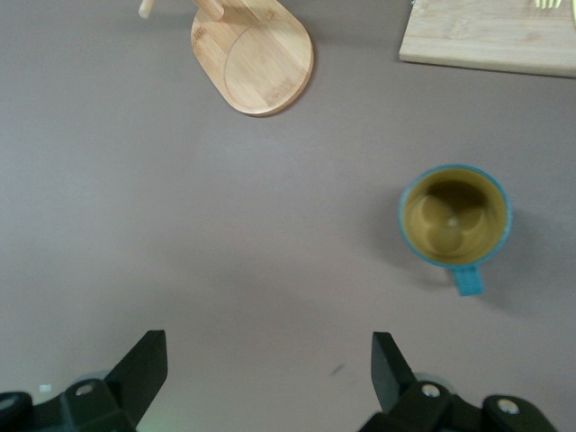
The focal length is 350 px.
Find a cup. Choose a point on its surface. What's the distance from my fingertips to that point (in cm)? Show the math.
Where the fingertips would meet: at (268, 351), depth ~ 16.4 cm
Cup: at (454, 211), depth ~ 34.5 cm
Ahead = object depth - fingertip depth = 34.5 - 16.4 = 18.1 cm
Right of the fingertips ~ 17.3 cm
Down from the fingertips ~ -7.0 cm
Distance = sqrt(ahead**2 + right**2 + down**2) = sqrt(18.1**2 + 17.3**2 + (-7.0)**2) = 26.0 cm
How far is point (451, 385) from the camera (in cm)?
35.2
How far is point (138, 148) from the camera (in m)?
0.545
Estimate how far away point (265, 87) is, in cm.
45.1
